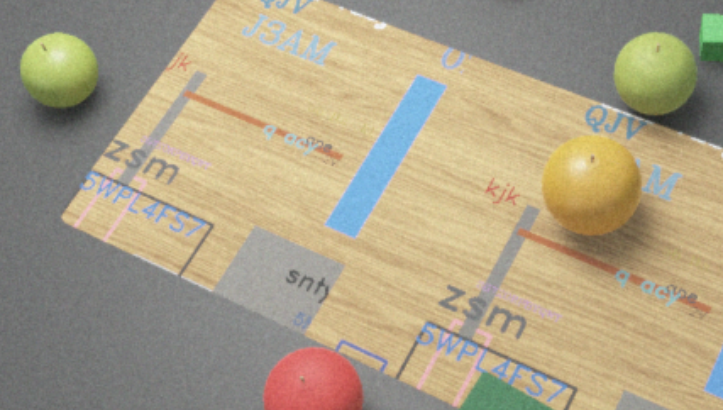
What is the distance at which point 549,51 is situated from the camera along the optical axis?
101.7cm

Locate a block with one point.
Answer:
[718,38]

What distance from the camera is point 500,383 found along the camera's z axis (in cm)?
84.6

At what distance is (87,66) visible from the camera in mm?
1036

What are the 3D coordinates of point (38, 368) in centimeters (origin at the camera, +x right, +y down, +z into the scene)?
(-25.8, 13.1, 95.0)

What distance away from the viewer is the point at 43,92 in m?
1.030

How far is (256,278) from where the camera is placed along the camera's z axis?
3.136ft

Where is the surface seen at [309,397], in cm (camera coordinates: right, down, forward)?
(-3.7, 13.7, 82.8)

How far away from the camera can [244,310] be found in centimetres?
94.4

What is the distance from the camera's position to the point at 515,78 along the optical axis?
100.9 cm

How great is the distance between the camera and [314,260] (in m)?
0.955
